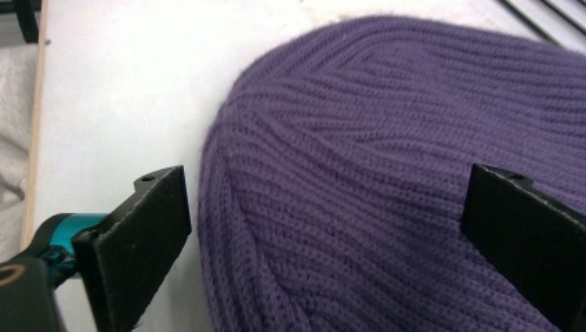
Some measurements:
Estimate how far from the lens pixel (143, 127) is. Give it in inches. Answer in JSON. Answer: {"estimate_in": 5.0}
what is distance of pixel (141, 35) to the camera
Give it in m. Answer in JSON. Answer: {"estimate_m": 0.157}
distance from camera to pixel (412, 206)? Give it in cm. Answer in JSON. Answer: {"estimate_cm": 8.9}
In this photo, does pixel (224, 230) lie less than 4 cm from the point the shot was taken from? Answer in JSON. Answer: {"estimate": false}
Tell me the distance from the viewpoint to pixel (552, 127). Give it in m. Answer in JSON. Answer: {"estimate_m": 0.115}
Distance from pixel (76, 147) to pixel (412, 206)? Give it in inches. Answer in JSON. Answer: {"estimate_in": 5.0}
